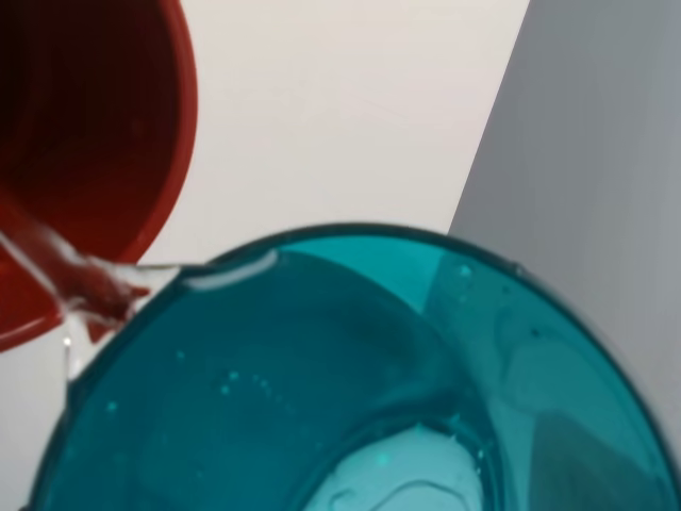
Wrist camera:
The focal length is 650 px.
how far away is the surface at 581,22 from the camera in this shot
In cm, please. Answer in JSON. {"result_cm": 36.4}
For this image, determine the depth of the surface at 119,25. In cm, please. Answer in JSON. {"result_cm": 12.3}
Give the depth of the surface at 279,144 relative to the camera. In cm, please. Answer in JSON. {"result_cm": 23.5}
does the camera sit more than 64 cm from the surface at 451,78
Answer in JSON. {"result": false}
The surface at 119,25 and the surface at 581,22: distance? In cm, please. Answer in JSON. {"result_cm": 30.9}
So how far away from us is the surface at 230,83 in this picture? In cm, please. Answer in JSON. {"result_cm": 21.3}
